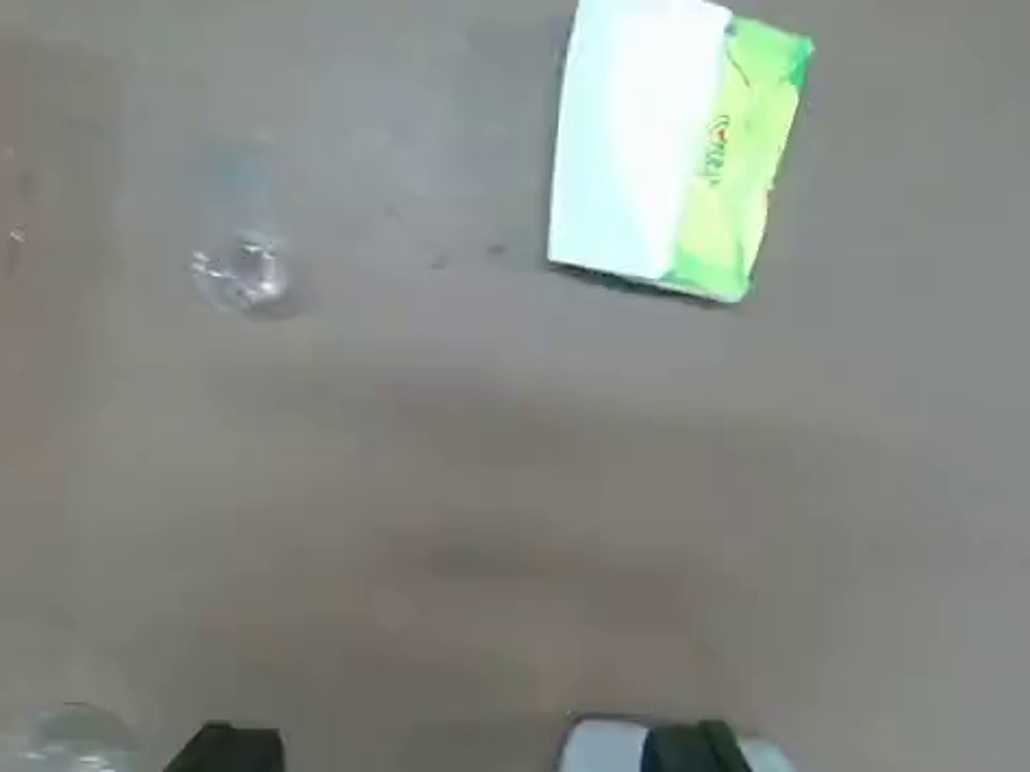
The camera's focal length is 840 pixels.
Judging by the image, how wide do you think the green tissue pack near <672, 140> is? ~11.5 cm
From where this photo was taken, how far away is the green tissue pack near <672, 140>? ~39.6 cm
